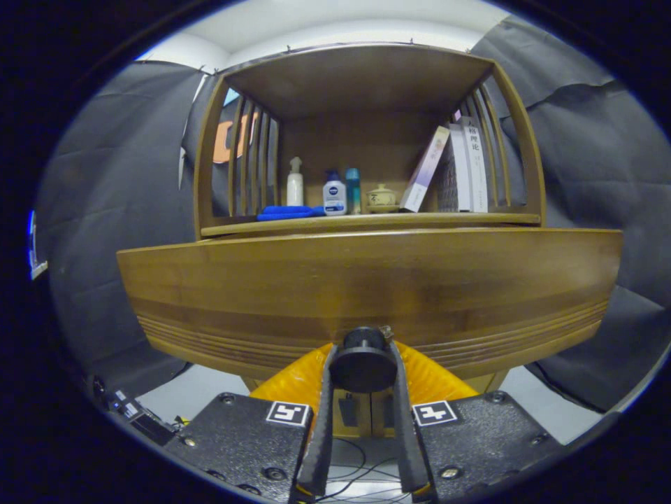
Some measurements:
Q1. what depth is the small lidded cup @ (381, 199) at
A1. Around 21 inches

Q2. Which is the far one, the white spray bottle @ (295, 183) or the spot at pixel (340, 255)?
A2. The white spray bottle @ (295, 183)

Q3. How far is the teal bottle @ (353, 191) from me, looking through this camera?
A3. Around 23 inches

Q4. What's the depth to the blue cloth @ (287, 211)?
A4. Around 20 inches

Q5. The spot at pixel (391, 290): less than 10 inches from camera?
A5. Yes

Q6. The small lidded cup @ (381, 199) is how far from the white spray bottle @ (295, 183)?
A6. Around 9 inches

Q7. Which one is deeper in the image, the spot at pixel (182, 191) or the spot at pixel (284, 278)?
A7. The spot at pixel (182, 191)

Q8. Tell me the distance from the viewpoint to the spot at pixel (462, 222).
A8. Around 10 inches

